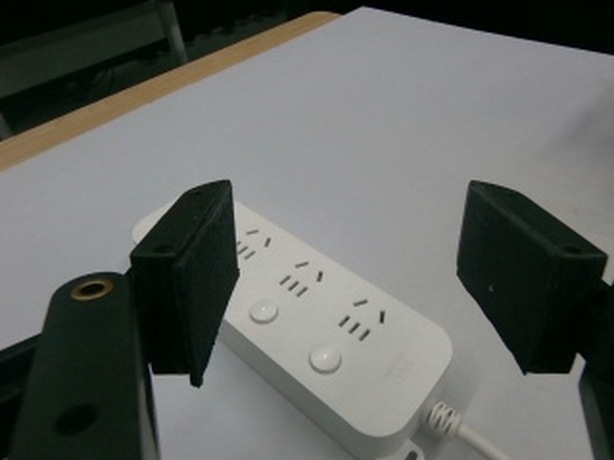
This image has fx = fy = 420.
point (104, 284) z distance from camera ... 7.5 cm
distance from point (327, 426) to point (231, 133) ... 30.3 cm
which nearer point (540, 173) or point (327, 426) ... point (327, 426)
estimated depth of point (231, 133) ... 41.6 cm
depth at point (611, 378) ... 6.8 cm
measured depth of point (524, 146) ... 36.8 cm
